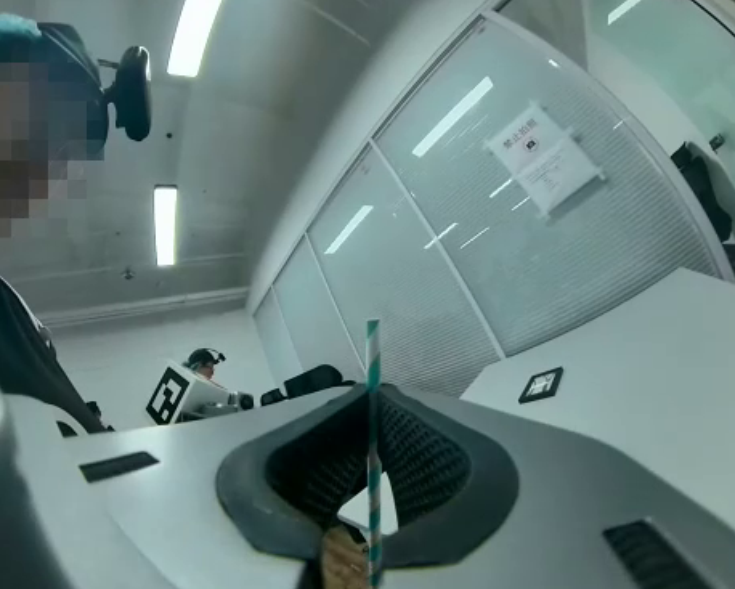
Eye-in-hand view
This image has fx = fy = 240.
Please tell me the depth of the spot at pixel (191,161) as seen from the camera.
=> 2.1 metres
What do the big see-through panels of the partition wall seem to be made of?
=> Glass
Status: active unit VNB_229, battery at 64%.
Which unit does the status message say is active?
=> The active unit is VNB_229.
Depth of the straw at (373,446) from the viewer?
=> 0.1 metres
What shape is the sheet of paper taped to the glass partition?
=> Rectangular
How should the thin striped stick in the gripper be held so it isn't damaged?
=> Grip it gently, since squeezing hard could crush or bend it.
